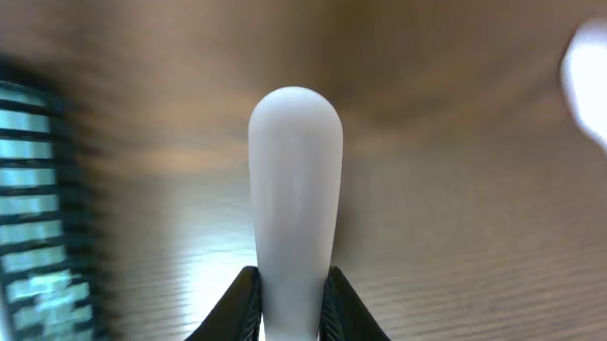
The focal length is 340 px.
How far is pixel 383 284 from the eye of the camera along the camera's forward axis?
0.663 feet

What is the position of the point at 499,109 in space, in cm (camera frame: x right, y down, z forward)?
(11.0, -3.4, 19.2)

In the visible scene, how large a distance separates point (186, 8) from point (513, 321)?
26.5cm

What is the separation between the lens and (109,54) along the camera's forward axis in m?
0.192

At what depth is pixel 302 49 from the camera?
0.191m

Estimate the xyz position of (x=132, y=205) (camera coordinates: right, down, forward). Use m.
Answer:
(-0.104, 0.021, 0.200)

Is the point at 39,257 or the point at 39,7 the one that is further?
the point at 39,7

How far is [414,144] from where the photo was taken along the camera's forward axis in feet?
0.639

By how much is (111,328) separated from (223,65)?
0.583 feet

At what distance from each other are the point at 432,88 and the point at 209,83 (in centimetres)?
12.7

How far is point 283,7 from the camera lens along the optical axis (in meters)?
0.189

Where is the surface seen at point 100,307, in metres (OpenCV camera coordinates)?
(-0.127, 0.086, 0.204)

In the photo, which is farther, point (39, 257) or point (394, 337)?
point (394, 337)

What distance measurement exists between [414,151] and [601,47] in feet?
0.366

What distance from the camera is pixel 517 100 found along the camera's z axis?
19.2 cm

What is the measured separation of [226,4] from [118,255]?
16.4cm

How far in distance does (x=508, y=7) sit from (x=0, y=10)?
0.961 feet

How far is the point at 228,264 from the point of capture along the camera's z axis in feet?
0.663

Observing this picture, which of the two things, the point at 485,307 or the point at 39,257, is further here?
the point at 485,307

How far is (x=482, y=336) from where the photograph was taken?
204mm

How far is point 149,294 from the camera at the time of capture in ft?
0.671
